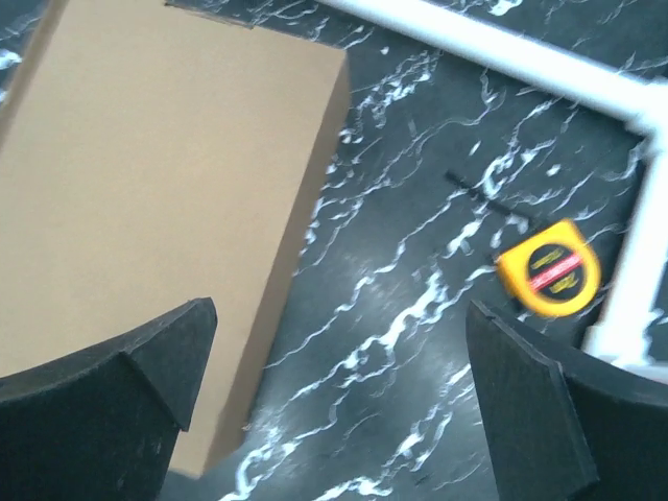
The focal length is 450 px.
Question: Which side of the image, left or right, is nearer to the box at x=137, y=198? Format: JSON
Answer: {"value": "left"}

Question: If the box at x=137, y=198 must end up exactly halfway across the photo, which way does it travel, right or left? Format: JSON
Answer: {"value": "right"}

